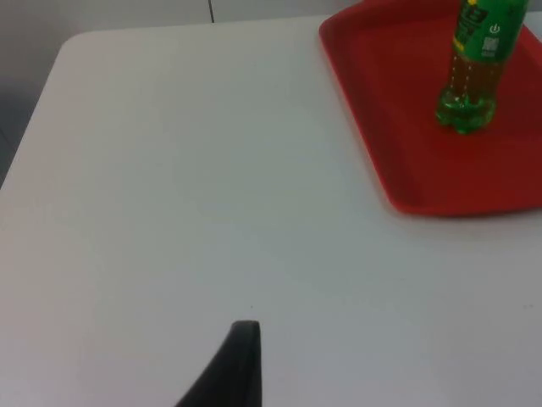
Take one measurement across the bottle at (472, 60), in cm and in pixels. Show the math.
Actual span: about 4.8 cm
Edge pixels: (452, 56), (503, 68)
Apparent span = sqrt((503 - 452)^2 + (68 - 56)^2) = 52 px
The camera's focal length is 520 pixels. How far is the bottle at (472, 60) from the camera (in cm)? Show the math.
Depth = focal length * actual span / apparent span = 520 * 4.8 / 52 = 48.0 cm
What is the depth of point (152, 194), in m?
0.532
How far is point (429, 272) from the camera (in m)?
0.454
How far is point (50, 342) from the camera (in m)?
0.433
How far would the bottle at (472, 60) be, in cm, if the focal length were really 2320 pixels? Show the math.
Depth = focal length * actual span / apparent span = 2320 * 4.8 / 52 = 214.2 cm
